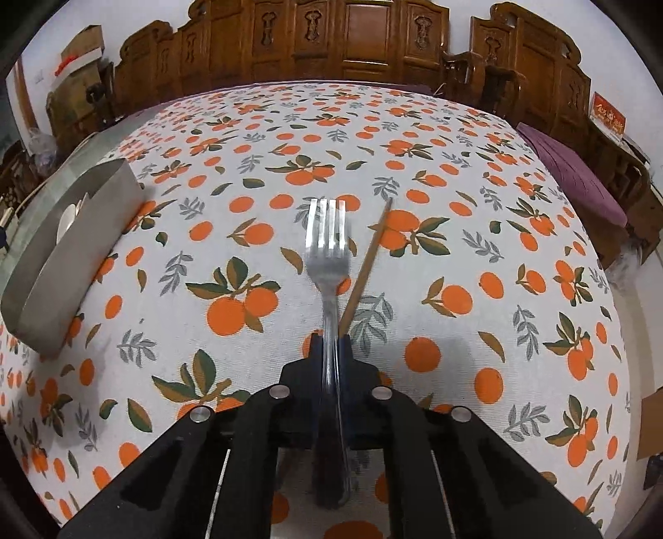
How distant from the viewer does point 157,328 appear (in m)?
0.135

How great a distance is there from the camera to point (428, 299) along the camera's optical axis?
0.145 meters

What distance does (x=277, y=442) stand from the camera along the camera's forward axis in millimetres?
65

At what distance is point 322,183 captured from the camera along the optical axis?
209mm

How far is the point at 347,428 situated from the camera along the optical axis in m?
0.068

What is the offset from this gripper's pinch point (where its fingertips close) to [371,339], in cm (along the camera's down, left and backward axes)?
(-0.5, -2.1, -0.3)

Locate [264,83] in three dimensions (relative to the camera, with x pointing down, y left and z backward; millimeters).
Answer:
(-890, 298, -877)

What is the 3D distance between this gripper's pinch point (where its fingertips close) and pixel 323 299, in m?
0.030

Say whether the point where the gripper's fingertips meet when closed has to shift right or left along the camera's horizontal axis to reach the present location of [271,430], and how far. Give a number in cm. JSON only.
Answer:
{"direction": "left", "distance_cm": 1.8}

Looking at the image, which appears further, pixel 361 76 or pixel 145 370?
pixel 361 76

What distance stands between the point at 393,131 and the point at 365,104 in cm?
12.3

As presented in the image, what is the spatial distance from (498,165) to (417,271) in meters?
0.228

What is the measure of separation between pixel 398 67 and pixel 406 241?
42.52 inches

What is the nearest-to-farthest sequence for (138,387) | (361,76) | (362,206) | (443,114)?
(138,387), (362,206), (443,114), (361,76)

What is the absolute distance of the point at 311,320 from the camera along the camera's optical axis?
5.48 inches

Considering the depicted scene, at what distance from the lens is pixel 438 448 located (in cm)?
6.5

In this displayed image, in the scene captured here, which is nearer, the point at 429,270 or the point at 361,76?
the point at 429,270

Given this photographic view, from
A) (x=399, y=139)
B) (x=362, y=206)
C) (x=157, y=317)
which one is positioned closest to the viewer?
(x=157, y=317)

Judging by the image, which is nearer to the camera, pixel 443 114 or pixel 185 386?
pixel 185 386

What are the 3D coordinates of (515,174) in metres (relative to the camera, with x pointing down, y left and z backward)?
(-0.134, -0.235, -0.240)

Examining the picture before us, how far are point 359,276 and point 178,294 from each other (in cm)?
12.0

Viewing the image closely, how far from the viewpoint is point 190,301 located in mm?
146

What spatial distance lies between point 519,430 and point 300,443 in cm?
12.6

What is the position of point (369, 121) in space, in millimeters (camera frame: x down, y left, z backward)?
(-215, -54, -296)

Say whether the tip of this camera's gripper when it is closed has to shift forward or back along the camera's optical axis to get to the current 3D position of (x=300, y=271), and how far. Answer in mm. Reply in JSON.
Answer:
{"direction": "forward", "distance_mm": 29}

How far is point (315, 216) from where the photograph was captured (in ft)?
0.585

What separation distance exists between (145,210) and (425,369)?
279 millimetres
